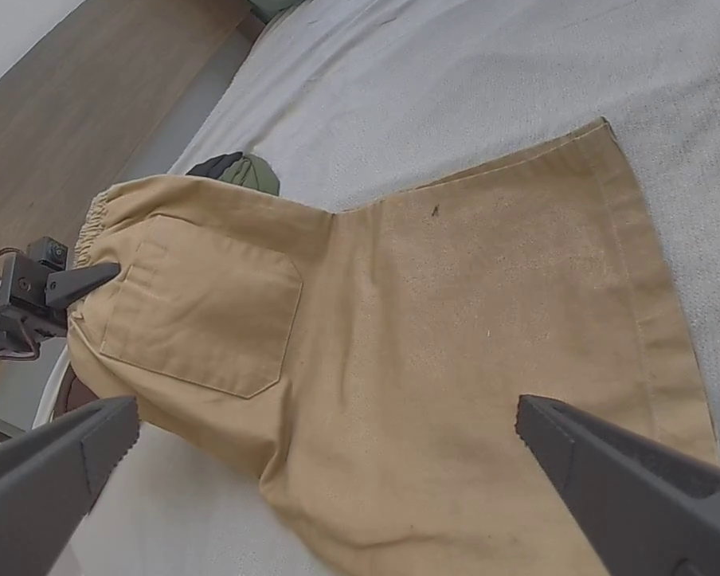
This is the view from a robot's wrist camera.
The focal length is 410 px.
Of point (221,96) and point (392,198), the one farther from the camera is point (221,96).
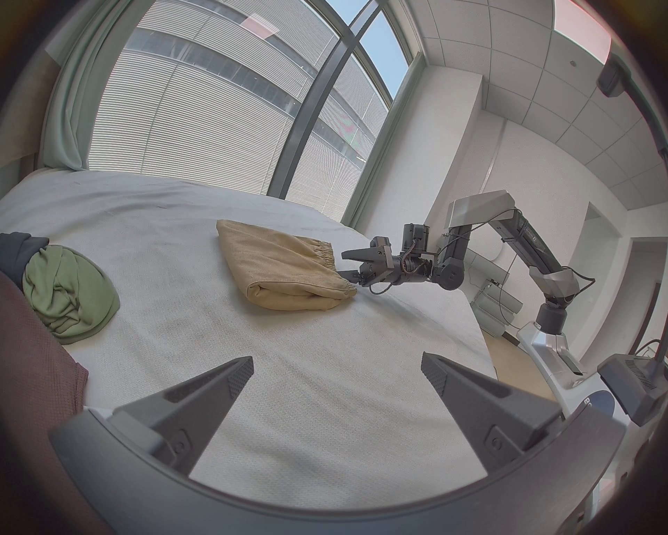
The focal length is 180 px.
Of point (459,238) and point (354,234), the one farther from the camera is point (354,234).
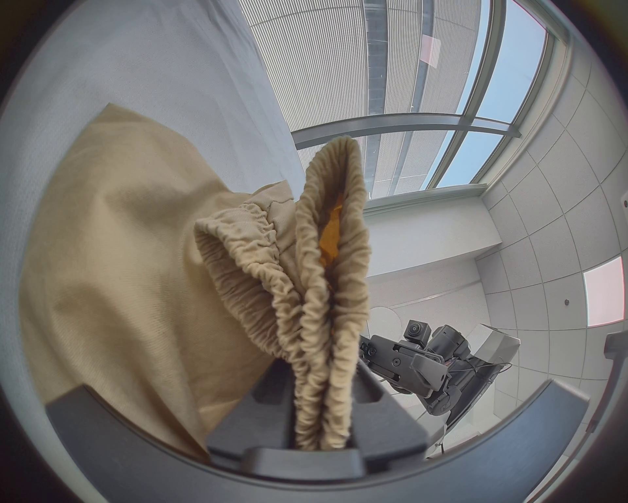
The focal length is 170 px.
Of point (390,325) and point (383,273), the one farther from the camera is point (390,325).
